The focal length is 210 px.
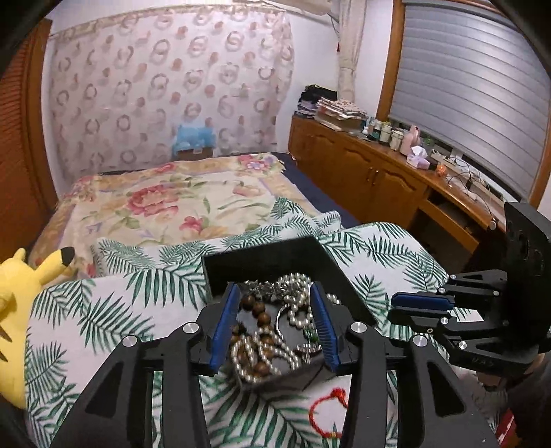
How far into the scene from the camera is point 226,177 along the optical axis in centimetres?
108.6

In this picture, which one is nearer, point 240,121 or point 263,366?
point 263,366

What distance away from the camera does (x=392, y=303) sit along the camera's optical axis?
16.3 cm

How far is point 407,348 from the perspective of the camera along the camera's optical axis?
65mm

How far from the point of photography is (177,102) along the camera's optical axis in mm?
1414

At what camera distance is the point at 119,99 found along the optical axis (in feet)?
3.642

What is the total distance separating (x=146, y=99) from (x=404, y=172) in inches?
78.79

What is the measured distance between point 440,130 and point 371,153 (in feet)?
2.171

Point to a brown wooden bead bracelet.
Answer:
[258,307]

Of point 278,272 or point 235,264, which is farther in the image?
point 278,272

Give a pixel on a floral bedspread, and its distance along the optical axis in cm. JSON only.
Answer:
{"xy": [172, 200], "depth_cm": 87.0}

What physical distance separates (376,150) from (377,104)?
682mm

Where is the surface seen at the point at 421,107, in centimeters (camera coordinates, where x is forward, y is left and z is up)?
(115.3, -116.0, 101.3)

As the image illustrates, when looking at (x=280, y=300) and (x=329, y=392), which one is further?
(x=280, y=300)

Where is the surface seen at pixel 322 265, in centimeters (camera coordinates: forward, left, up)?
(23.1, -5.2, -3.5)

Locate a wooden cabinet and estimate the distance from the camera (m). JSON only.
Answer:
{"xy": [379, 172], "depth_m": 1.234}

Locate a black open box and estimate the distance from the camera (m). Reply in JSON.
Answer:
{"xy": [269, 255], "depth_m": 0.229}

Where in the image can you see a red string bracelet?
[327, 414]

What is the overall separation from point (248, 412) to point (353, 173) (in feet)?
5.127

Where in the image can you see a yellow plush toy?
(21, 310)

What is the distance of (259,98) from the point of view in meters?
1.673

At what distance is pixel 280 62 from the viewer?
4.904 ft

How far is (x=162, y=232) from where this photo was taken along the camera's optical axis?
0.696 metres
